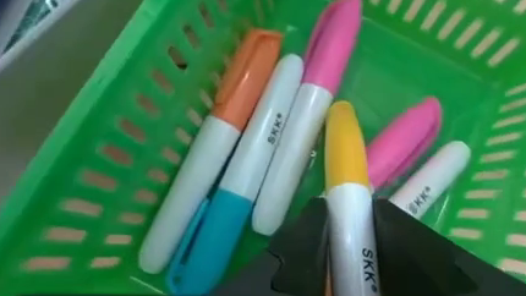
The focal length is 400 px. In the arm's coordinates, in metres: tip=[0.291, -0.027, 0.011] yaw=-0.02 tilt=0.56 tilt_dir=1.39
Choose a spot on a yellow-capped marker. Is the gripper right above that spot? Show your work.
Yellow-capped marker: pixel (349, 195)
Spot straight below the gripper: (349, 211)
Error right in the picture: about -0.002 m
Error up in the picture: about 0.004 m
Picture right, in the arm's axes = (cos(yaw), sin(yaw)) = (cos(-0.02), sin(-0.02)) = (1.000, -0.020)
Picture up, in the arm's axes = (-sin(yaw), cos(yaw)) = (0.020, 1.000)
Move = error right * picture right + error up * picture up = -0.002 * (1.000, -0.020) + 0.004 * (0.020, 1.000) = (-0.002, 0.004) m
New position = tip + move = (0.291, -0.027) + (-0.002, 0.004) = (0.289, -0.023) m
Length of the move = sqrt((-0.002)^2 + 0.004^2) = 0.004 m
Lined up (within 0.02 m)? 0.004 < 0.02, so yes
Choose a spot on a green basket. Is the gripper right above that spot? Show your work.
Green basket: pixel (518, 25)
Spot straight below the gripper: (349, 211)
Error right in the picture: about 0.056 m
Error up in the picture: about 0.059 m
Picture right, in the arm's axes = (cos(yaw), sin(yaw)) = (cos(-0.02), sin(-0.02)) = (1.000, -0.020)
Picture up, in the arm's axes = (-sin(yaw), cos(yaw)) = (0.020, 1.000)
Move = error right * picture right + error up * picture up = 0.056 * (1.000, -0.020) + 0.059 * (0.020, 1.000) = (0.057, 0.058) m
New position = tip + move = (0.291, -0.027) + (0.057, 0.058) = (0.348, 0.031) m
Length of the move = sqrt(0.057^2 + 0.058^2) = 0.081 m
Lined up (within 0.02 m)? 0.081 >= 0.02, so no
